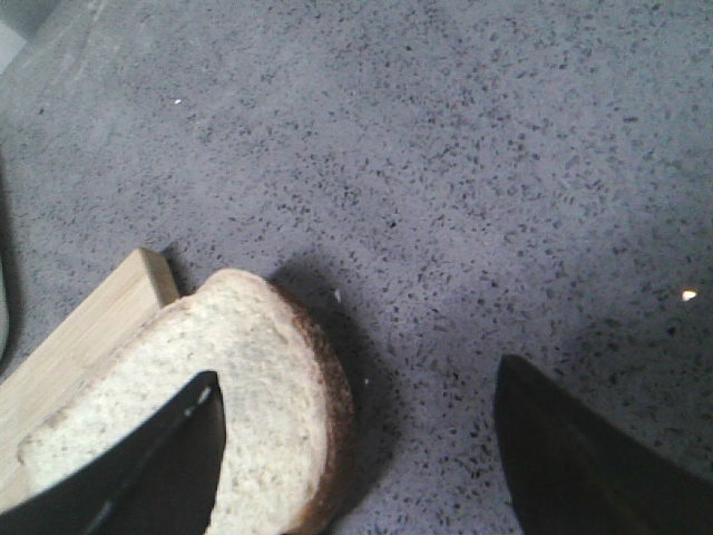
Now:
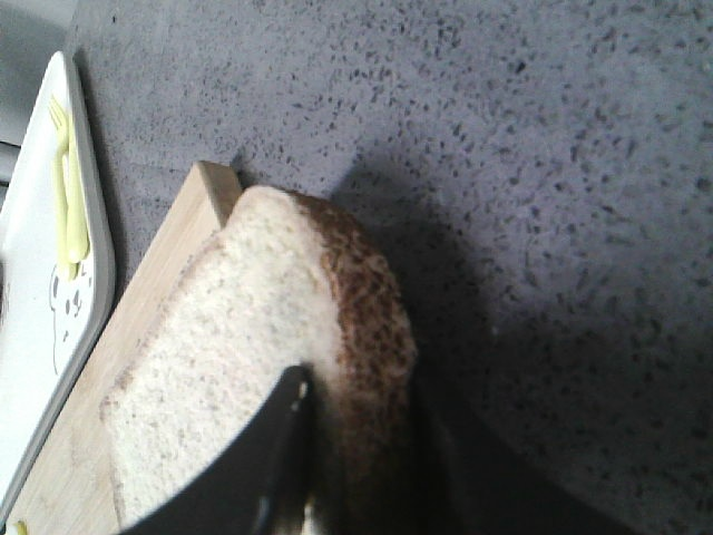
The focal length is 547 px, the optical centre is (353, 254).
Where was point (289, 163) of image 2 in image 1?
[219, 259]
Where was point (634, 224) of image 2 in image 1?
[448, 320]
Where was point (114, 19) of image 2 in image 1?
[41, 111]
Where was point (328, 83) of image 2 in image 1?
[260, 208]
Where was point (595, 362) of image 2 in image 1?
[424, 398]
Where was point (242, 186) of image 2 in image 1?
[173, 271]
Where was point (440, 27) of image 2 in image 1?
[346, 190]
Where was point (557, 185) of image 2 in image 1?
[409, 294]
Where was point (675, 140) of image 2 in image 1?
[470, 278]
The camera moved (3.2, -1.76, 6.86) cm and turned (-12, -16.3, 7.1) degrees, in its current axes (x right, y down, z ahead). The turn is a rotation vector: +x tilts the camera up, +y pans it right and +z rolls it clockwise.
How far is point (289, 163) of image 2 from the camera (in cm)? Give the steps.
Same point in image 1: (219, 259)
Lens distortion: small
Corrected for the turn = (219, 259) rotated by (12, 16.3, -7.1) degrees = (371, 151)
Parallax in x = 371 - 289 = 82 px
Pixels from centre = 371 - 353 = 18 px
Depth = (focal length * move right - pixels from centre * move ahead) / parallax = (547 * 3.2 - 18 * 6.86) / 82 = (1750.4 - 123.48) / 82 = 1626.92 / 82 = 19.8 cm
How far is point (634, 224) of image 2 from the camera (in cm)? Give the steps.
Same point in image 1: (448, 320)
Lens distortion: small
Corrected for the turn = (448, 320) rotated by (12, 16.3, -7.1) degrees = (623, 181)
Parallax in y = 181 - 224 = -43 px
Pixels from centre = 181 - 254 = -73 px
Depth = (focal length * move down - pixels from centre * move ahead) / parallax = (547 * (-1.76) - (-73) * 6.86) / (-43) = (-962.72 - (-500.78)) / (-43) = -461.94 / (-43) = 10.7 cm
